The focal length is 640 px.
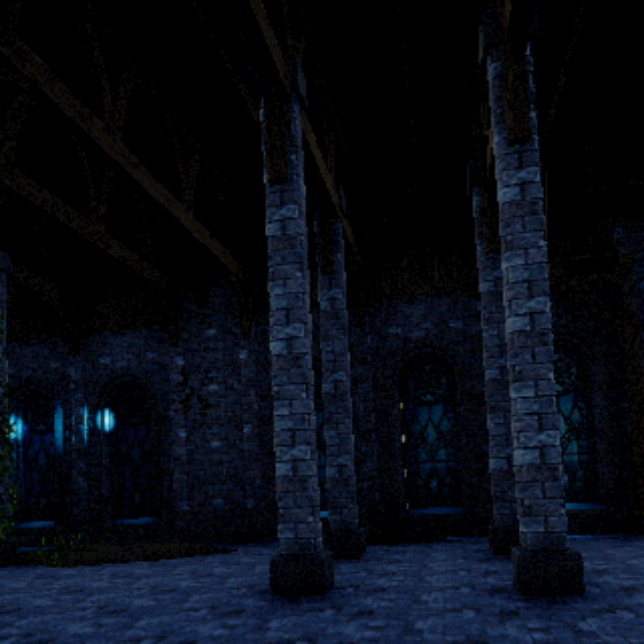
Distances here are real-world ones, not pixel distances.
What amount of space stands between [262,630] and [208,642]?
64 cm

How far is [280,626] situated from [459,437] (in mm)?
10013

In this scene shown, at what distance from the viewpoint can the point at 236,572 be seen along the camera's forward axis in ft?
33.5

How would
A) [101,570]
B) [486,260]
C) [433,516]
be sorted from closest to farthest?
1. [101,570]
2. [486,260]
3. [433,516]

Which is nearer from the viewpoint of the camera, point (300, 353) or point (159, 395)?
point (300, 353)

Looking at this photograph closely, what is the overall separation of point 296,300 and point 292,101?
2778mm

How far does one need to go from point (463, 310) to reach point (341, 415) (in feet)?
17.3

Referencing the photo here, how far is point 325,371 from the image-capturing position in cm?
1261

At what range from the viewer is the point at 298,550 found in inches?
314

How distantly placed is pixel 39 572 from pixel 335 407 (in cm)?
645

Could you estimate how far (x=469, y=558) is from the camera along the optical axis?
11.0 metres

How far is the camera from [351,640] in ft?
17.8

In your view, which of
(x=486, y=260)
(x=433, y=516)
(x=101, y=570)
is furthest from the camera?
(x=433, y=516)

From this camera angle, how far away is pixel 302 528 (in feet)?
26.4

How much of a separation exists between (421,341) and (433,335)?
0.32 metres

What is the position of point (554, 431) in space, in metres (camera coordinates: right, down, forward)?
(2.76, 1.36, 7.79)

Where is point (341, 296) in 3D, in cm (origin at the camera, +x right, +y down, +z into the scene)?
(33, -39, 1291)

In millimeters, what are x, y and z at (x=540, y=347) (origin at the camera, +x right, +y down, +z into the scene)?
(2618, 370, 8065)

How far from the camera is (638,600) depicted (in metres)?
6.84

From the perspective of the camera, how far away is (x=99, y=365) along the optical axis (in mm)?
17667

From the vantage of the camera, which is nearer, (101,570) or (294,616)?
(294,616)

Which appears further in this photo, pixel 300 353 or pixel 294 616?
pixel 300 353

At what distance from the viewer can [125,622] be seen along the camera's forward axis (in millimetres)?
6490
